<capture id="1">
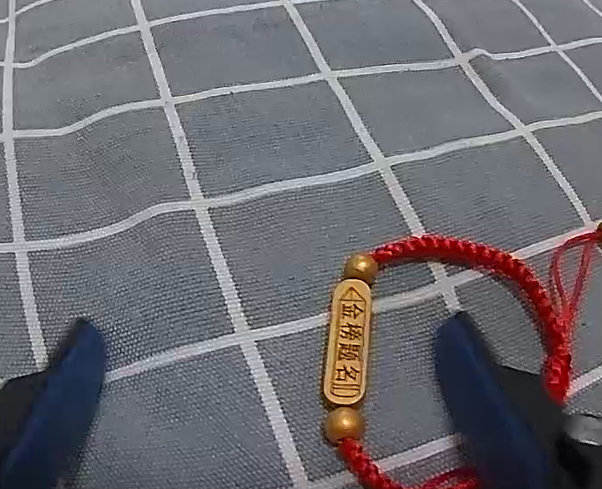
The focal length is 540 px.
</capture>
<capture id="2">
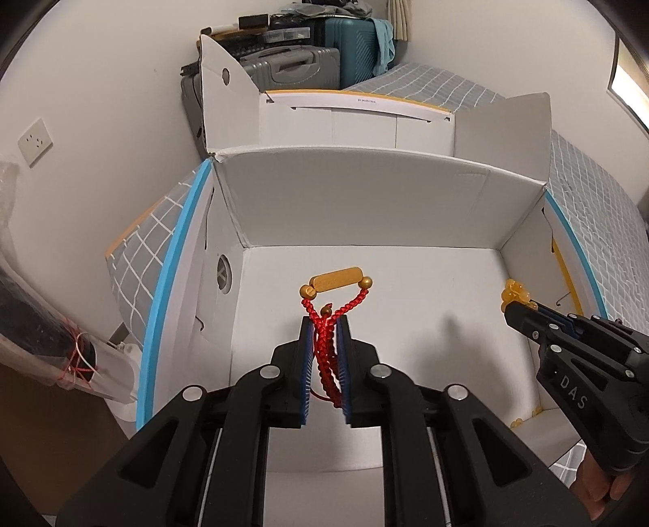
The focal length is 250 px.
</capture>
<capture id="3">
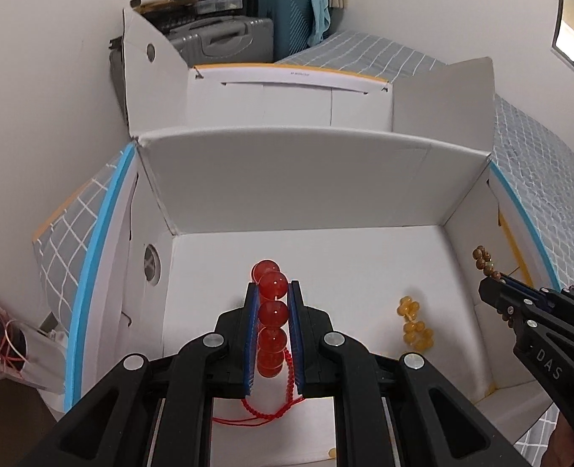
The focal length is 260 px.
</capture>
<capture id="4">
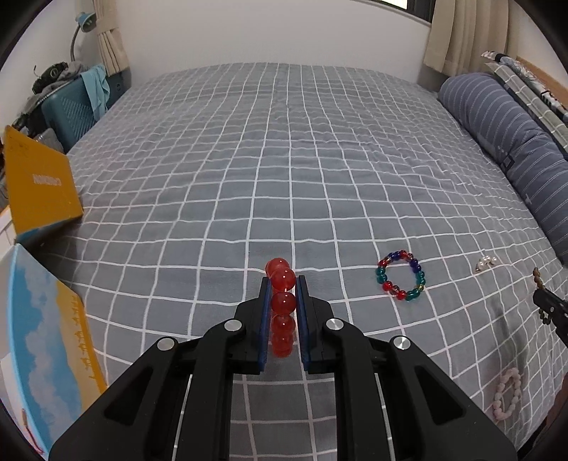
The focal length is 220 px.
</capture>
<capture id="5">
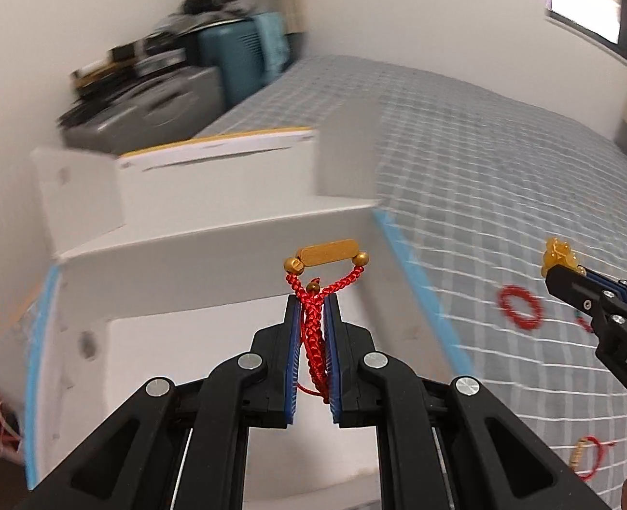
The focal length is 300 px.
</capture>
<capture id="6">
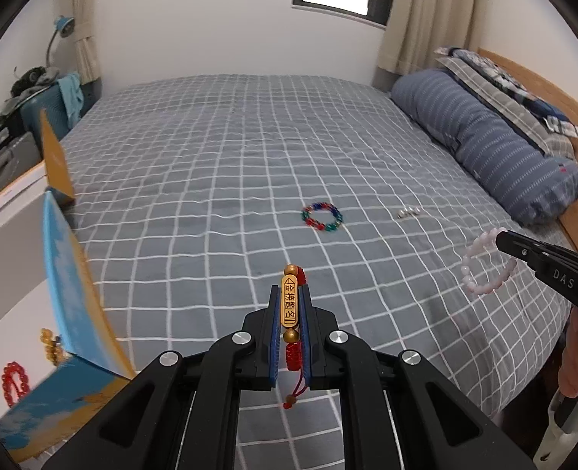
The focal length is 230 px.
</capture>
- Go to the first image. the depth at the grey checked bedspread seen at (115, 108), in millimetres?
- 147 mm
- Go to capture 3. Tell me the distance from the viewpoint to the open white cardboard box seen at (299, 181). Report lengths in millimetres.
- 211 mm
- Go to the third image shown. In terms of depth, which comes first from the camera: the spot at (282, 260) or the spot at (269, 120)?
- the spot at (282, 260)
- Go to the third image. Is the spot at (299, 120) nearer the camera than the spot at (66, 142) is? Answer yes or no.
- yes
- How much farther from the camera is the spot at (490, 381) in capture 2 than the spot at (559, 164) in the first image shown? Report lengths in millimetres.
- 39 mm
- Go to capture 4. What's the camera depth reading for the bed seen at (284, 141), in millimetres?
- 396 mm
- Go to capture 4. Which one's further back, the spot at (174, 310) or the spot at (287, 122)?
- the spot at (287, 122)
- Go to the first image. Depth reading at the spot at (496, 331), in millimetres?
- 119 mm
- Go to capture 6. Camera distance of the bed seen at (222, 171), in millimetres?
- 421 mm
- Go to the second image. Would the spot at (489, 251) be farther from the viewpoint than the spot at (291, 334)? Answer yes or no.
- yes
